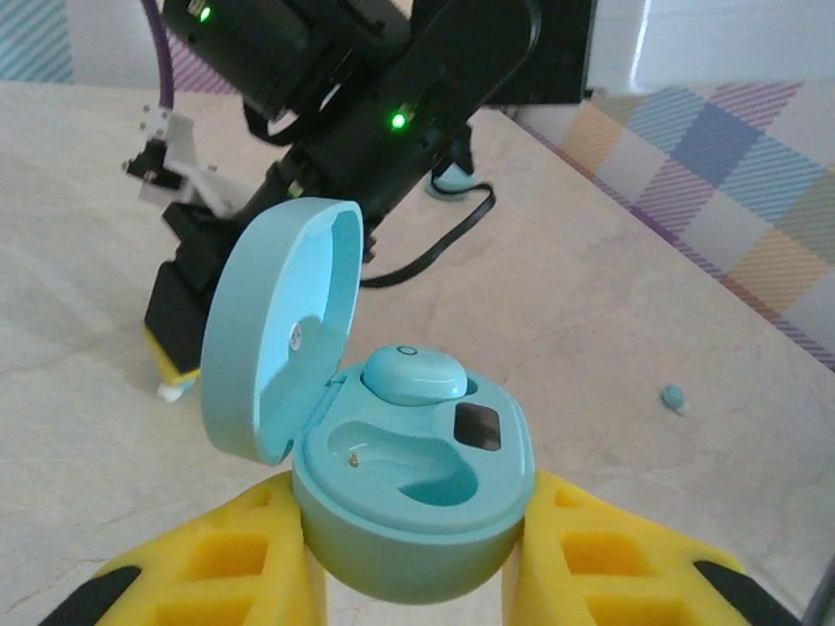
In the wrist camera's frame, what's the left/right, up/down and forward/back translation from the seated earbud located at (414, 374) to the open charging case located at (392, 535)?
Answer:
3 millimeters left, then 17 millimeters down, then 32 millimeters back
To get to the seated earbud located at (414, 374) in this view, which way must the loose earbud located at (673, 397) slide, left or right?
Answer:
Left
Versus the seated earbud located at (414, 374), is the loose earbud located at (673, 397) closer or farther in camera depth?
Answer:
Farther
